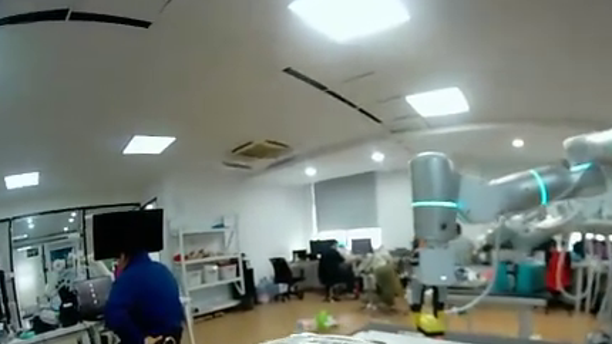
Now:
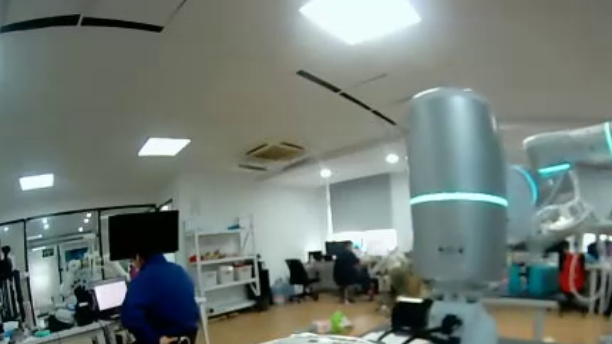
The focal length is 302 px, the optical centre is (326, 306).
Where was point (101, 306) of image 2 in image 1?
[86, 306]
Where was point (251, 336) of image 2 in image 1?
[236, 335]
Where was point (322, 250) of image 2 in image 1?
[306, 249]
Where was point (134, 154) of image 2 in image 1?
[118, 152]
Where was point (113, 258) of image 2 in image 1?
[97, 257]
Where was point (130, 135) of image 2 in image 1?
[114, 133]
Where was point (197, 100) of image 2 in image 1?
[183, 97]
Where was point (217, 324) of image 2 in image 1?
[202, 324]
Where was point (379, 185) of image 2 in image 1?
[364, 183]
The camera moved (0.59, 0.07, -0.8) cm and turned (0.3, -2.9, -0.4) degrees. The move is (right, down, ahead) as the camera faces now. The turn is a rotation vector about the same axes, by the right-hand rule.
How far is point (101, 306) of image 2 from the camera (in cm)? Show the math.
In image 1: (86, 306)
Lens distortion: too large to triangulate
Estimated depth ~ 162.1 cm
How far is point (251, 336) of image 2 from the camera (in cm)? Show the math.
In image 1: (236, 335)
Lens distortion: small
Corrected for the turn = (236, 335) rotated by (-0.3, 2.9, 0.4) degrees = (252, 336)
Shift in x = 252 - 251 = 1 px, too small to triangulate
Estimated depth ~ 376.1 cm
